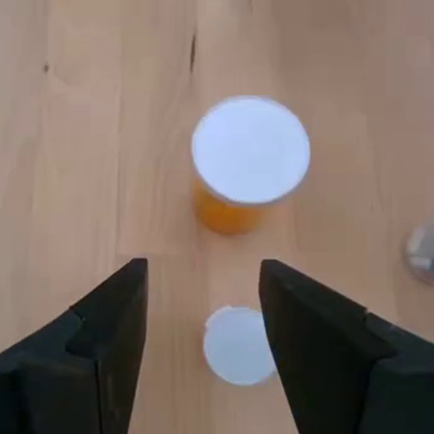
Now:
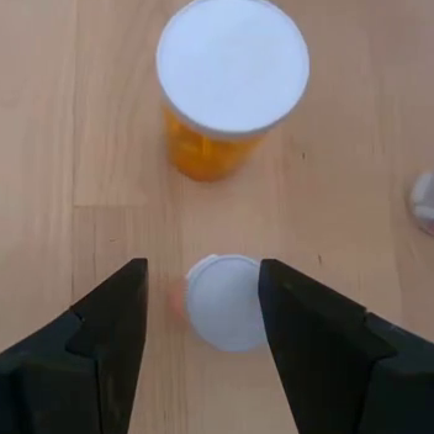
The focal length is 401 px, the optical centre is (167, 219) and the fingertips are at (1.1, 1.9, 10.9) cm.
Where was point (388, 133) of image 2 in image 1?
[385, 195]
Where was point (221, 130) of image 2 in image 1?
[239, 201]
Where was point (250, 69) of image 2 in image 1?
[264, 156]
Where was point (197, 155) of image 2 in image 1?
[221, 218]
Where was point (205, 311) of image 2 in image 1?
[219, 348]
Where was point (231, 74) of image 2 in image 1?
[248, 160]
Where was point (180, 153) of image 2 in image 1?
[207, 215]
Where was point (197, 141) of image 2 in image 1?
[221, 207]
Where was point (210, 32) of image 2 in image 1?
[233, 128]
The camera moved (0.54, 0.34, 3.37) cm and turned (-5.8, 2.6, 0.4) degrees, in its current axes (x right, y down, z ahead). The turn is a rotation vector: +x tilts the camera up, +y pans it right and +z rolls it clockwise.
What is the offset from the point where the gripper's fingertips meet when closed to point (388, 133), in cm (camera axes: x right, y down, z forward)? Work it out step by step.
In image 1: (385, 195)
Lens distortion: small
Without the rotation = (385, 195) rotated by (5.8, -2.6, -0.4) degrees = (364, 153)
Shift in x = 364 − 388 = -24 px
Pixels from centre = 364 − 167 = 197 px
Depth = (focal length × move right − pixels from centre × move ahead) / shift = (401 × 0.54 − 197 × 3.37) / (-24) = (216.54 − 663.89) / (-24) = -447.35 / (-24) = 18.6 cm
Right of the camera = (x − centre x) × depth / focal length = (388 − 167) × 18.6 / 401 = 10.3 cm
Down from the camera = (y − centre y) × depth / focal length = (133 − 219) × 18.6 / 401 = -4.0 cm
Offset = (right, down, depth) − fingertips = (10.3, -4.0, 18.6) − (1.1, 1.9, 10.9) = (9.2, -5.9, 7.7) cm
Between the fingers? no
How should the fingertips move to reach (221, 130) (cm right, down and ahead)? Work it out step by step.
In image 1: (239, 201)
Lens distortion: small
Without the rotation = (239, 201) rotated by (5.8, -2.6, -0.4) degrees = (221, 160)
Shift in y = 160 − 130 = 30 px
Pixels from centre = 160 − 219 = -59 px
Depth = (focal length × move down − pixels from centre × move ahead) / shift = (401 × 0.34 − (-59) × 3.37) / 30 = (136.34 − (-198.83)) / 30 = 335.17 / 30 = 11.2 cm
Right of the camera = (x − centre x) × depth / focal length = (221 − 167) × 11.2 / 401 = 1.5 cm
Down from the camera = (y − centre y) × depth / focal length = (130 − 219) × 11.2 / 401 = -2.5 cm
Offset = (right, down, depth) − fingertips = (1.5, -2.5, 11.2) − (1.1, 1.9, 10.9) = (0.4, -4.4, 0.3) cm
Between the fingers? no
